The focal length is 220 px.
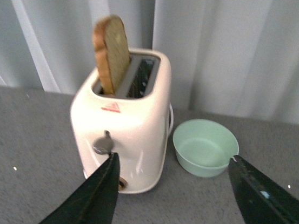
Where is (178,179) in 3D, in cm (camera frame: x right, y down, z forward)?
(5.2, 12.1, 38.3)

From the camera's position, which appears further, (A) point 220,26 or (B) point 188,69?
(B) point 188,69

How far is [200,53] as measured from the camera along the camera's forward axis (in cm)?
46.4

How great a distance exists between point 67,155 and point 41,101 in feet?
0.72

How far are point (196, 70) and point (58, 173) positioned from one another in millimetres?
357

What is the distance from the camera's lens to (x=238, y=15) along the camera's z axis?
38.6cm

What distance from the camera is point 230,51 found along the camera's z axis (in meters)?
0.43

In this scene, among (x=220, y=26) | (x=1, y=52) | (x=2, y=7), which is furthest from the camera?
(x=1, y=52)

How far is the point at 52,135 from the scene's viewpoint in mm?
468

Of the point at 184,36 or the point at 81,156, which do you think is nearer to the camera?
the point at 81,156

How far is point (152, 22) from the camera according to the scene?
17.29 inches

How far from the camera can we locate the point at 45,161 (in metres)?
0.41

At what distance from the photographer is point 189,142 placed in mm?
444

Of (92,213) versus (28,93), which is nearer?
(92,213)

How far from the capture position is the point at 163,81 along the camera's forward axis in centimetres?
33.4

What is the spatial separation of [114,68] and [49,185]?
23.1 cm

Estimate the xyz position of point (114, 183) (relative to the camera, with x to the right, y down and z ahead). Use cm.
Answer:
(-1.4, 3.0, 8.9)

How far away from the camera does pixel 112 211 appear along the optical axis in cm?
8.9

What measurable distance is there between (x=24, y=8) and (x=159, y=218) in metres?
0.46

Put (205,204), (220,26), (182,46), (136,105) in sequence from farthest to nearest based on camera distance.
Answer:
(182,46)
(220,26)
(205,204)
(136,105)

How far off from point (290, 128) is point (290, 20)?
0.25 m

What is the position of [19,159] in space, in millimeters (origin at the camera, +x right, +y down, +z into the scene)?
(-248, 92, 412)

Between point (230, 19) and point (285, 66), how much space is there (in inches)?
6.49
